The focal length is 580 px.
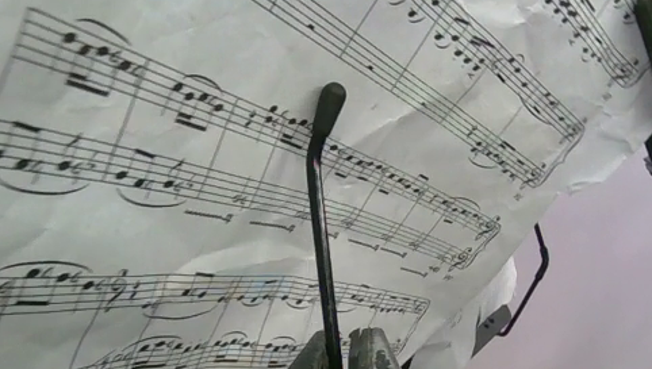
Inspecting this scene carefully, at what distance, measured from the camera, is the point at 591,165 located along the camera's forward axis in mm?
218

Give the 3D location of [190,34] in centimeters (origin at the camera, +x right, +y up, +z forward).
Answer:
(-2.8, 3.1, 12.7)

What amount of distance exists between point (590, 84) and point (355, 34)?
92mm

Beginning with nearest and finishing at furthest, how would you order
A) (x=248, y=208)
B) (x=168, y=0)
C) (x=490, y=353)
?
(x=168, y=0) → (x=248, y=208) → (x=490, y=353)

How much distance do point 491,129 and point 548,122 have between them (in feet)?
0.079

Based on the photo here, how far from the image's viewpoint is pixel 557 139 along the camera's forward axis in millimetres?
205

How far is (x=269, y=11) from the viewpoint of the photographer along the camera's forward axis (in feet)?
0.440

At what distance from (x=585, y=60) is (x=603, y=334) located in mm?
580

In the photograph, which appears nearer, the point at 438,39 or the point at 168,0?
the point at 168,0

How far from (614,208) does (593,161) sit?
1.672 feet

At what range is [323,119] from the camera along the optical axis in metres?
0.154

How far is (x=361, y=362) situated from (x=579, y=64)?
0.125 metres

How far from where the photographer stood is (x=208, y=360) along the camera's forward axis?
0.569 feet

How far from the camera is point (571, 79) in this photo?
187 mm

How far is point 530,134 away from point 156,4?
0.131m

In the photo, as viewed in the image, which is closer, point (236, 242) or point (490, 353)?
point (236, 242)

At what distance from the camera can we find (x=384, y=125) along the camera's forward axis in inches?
6.63

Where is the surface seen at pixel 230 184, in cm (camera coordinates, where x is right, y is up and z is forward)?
(-2.4, 0.0, 15.0)

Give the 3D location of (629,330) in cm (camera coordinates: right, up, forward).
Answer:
(35.9, -17.1, 64.0)

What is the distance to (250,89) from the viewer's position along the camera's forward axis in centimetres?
14.0

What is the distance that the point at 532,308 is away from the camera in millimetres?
716

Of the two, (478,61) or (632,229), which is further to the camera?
(632,229)

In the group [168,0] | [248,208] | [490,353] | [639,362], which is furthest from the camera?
[490,353]
